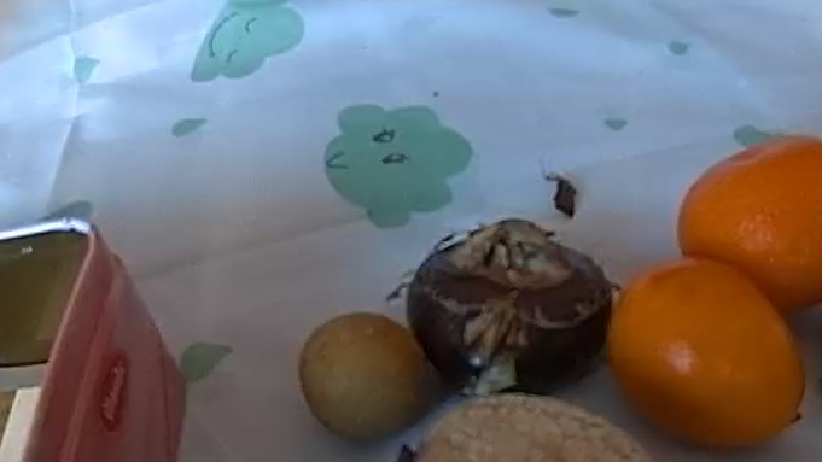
Pushing the small brown fruit @ (365,373) to the white cloth @ (244,63) moves it, in depth from the camera, farther
Vertical direction in the photo, the white cloth @ (244,63) to the small brown fruit @ (365,373): down.
For it to be horizontally centred in the picture, the white cloth @ (244,63) would have to travel to the right.
